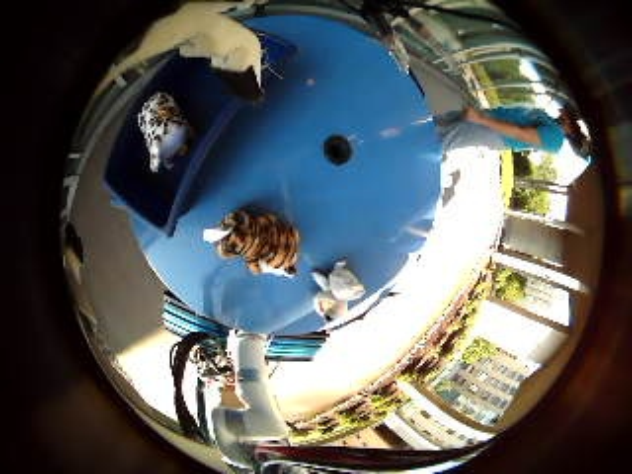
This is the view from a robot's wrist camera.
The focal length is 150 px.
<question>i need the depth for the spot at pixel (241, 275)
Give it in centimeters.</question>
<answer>29.6</answer>
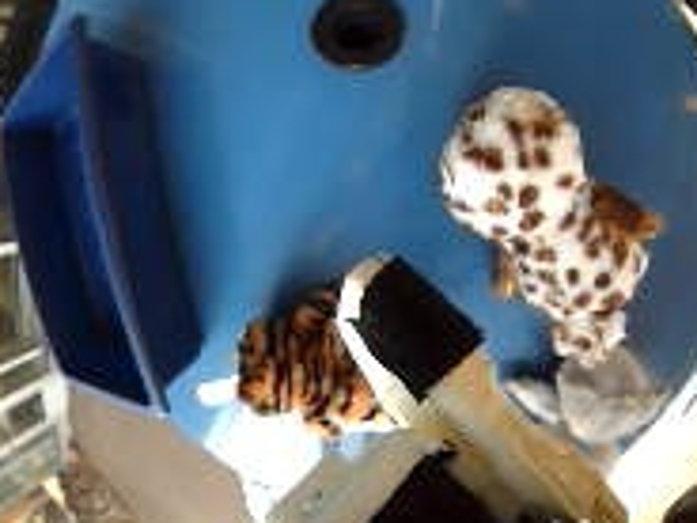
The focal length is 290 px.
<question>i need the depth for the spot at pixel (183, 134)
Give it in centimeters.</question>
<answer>24.0</answer>
